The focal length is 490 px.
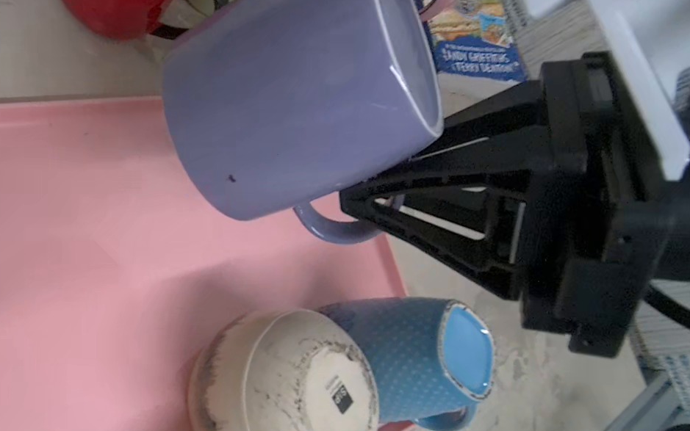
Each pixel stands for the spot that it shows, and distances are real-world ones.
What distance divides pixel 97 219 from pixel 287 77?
0.175 meters

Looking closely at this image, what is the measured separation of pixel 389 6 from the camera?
0.183 meters

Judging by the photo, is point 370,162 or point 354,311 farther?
point 354,311

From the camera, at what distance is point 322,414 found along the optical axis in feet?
0.829

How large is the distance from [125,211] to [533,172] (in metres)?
0.224

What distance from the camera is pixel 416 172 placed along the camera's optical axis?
0.728 feet

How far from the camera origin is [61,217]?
0.873 ft

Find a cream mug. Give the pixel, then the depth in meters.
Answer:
(287,406), 0.243 meters

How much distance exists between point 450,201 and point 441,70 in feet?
1.145

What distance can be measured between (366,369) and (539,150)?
138 mm

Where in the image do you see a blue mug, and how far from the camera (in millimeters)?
(419,355), 308 millimeters

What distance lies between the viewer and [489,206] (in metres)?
0.225

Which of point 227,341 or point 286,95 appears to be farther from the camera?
point 227,341

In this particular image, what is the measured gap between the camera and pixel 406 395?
0.315 m

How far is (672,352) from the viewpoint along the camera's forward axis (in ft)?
2.486

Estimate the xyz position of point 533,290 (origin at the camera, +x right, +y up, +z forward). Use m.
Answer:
(0.066, -0.027, 0.215)

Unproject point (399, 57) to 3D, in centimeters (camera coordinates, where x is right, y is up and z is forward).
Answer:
(1.5, 4.9, 18.0)

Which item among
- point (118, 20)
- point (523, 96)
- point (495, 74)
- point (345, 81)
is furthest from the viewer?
point (495, 74)

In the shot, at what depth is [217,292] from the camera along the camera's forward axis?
33.1 cm
